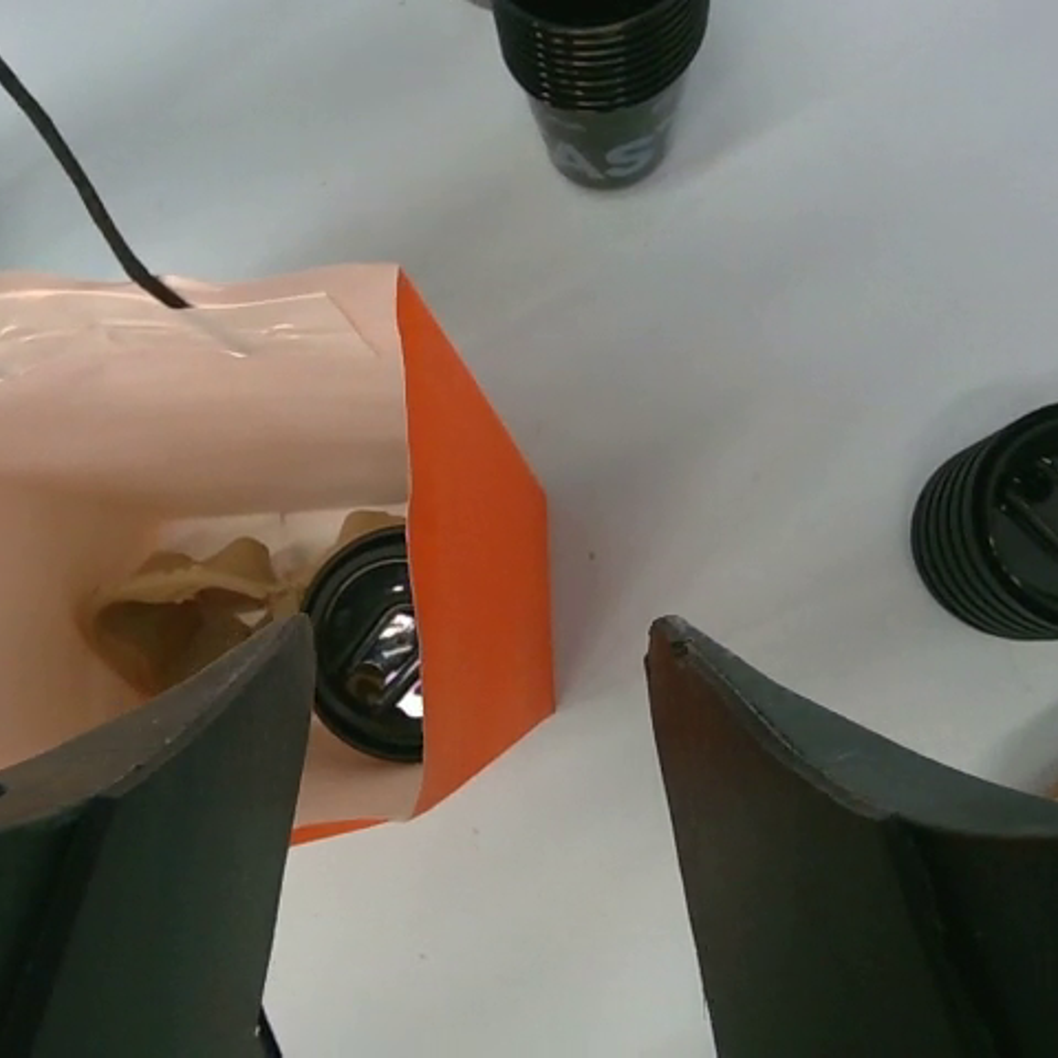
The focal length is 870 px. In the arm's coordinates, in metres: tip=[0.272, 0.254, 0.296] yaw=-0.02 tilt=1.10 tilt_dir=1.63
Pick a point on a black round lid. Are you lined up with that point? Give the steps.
Black round lid: pixel (360, 611)
Where the gripper would land if lowered vertically: (575, 681)
Error right in the picture: about -0.073 m
Error up in the picture: about 0.024 m
Picture right, in the arm's axes = (cos(yaw), sin(yaw)) = (cos(-0.02), sin(-0.02)) = (1.000, -0.020)
Picture up, in the arm's axes = (-sin(yaw), cos(yaw)) = (0.020, 1.000)
Move = error right * picture right + error up * picture up = -0.073 * (1.000, -0.020) + 0.024 * (0.020, 1.000) = (-0.073, 0.025) m
Goal = tip + move = (0.272, 0.254) + (-0.073, 0.025) = (0.199, 0.279) m
Length of the move = sqrt((-0.073)^2 + 0.025^2) = 0.077 m
Lined up (within 0.02 m)? 0.077 >= 0.02, so no
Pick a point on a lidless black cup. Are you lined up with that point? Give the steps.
Lidless black cup: pixel (600, 65)
Where the gripper would land if lowered vertically: (575, 681)
Error right in the picture: about 0.024 m
Error up in the picture: about 0.231 m
Picture right, in the arm's axes = (cos(yaw), sin(yaw)) = (cos(-0.02), sin(-0.02)) = (1.000, -0.020)
Picture up, in the arm's axes = (-sin(yaw), cos(yaw)) = (0.020, 1.000)
Move = error right * picture right + error up * picture up = 0.024 * (1.000, -0.020) + 0.231 * (0.020, 1.000) = (0.029, 0.231) m
Goal = tip + move = (0.272, 0.254) + (0.029, 0.231) = (0.301, 0.485) m
Length of the move = sqrt(0.029^2 + 0.231^2) = 0.233 m
Lined up (within 0.02 m)? 0.233 >= 0.02, so no
